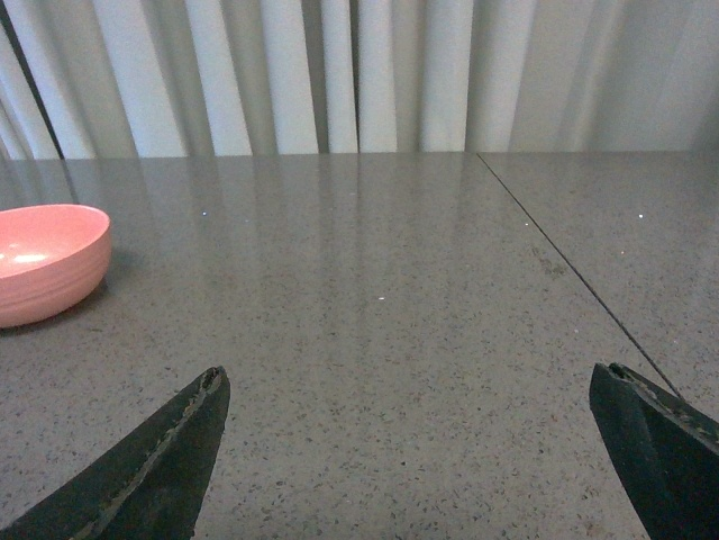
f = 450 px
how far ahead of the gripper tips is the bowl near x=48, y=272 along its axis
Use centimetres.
17.5 cm.

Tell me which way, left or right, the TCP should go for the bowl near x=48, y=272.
Left.

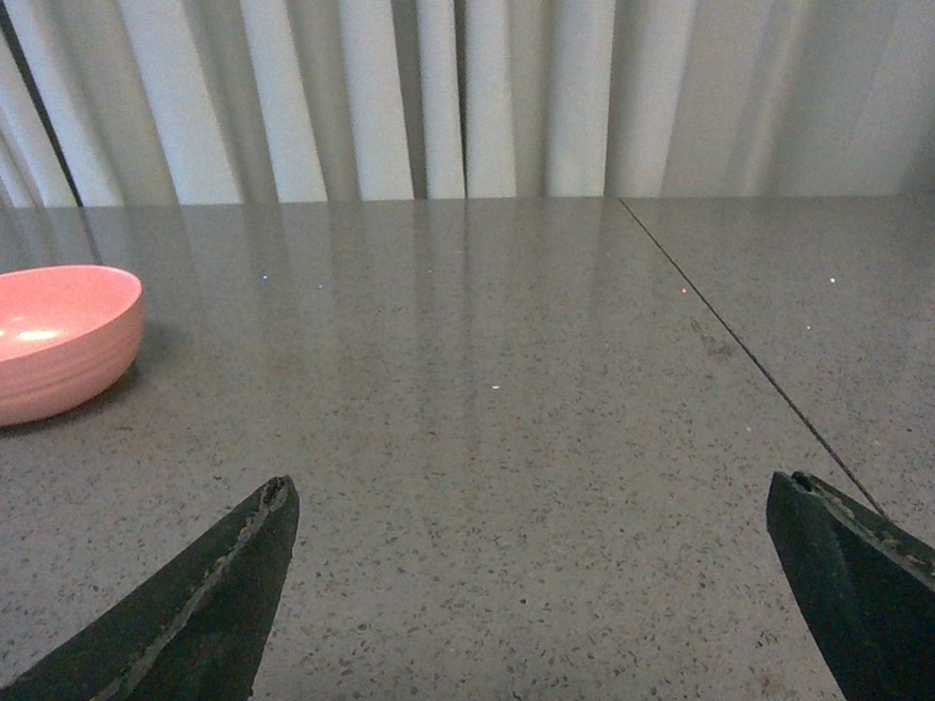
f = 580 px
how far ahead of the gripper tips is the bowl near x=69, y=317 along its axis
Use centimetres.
26.8 cm.

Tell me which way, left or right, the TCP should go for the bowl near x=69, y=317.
Left.

